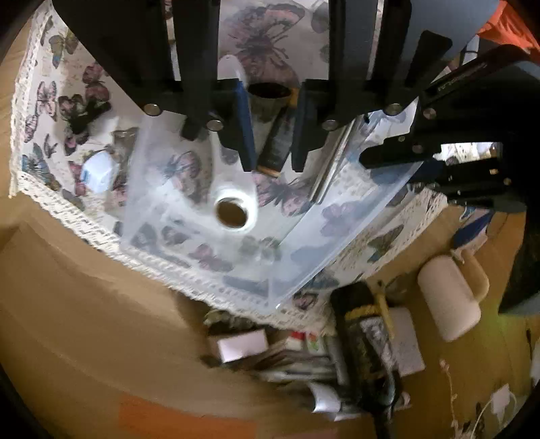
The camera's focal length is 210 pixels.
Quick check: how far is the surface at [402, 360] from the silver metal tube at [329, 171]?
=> Around 33.9 cm
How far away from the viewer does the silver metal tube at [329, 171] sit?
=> Around 17.8 cm
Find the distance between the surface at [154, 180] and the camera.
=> Around 19.2 cm
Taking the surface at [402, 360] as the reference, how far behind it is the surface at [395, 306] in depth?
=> Around 11.5 cm
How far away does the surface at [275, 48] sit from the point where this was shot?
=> Around 12.6 cm
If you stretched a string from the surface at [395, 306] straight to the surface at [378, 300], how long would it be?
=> Around 10.0 cm
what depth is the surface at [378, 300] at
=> Around 30.6 cm
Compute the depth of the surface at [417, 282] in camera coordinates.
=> Around 31.7 cm
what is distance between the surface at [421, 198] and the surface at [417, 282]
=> Around 20.9 cm
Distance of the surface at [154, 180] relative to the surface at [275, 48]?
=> Around 17.2 cm
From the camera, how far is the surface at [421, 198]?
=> Around 20.7 cm
